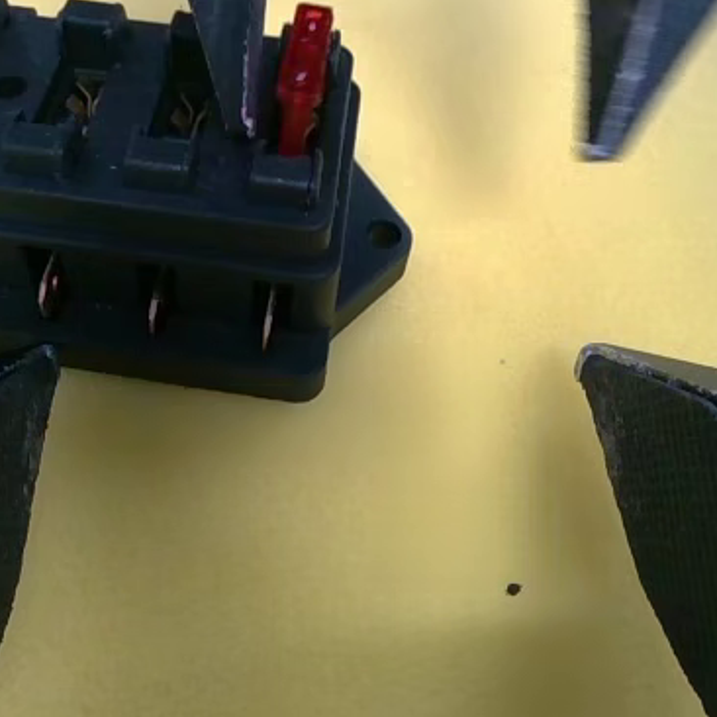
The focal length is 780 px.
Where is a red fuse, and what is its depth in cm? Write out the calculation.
Location: (300, 77)
Edges: (290, 156), (313, 5)
Span in pixels = sqrt((313 - 290)**2 + (156 - 5)**2) = 153 px
Physical span ~ 1.9 cm
Distance = focal length * physical span / span in pixels = 780 * 1.9 / 153 = 9.7 cm
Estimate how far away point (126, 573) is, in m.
0.096
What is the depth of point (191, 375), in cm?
10.5
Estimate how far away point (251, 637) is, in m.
0.092
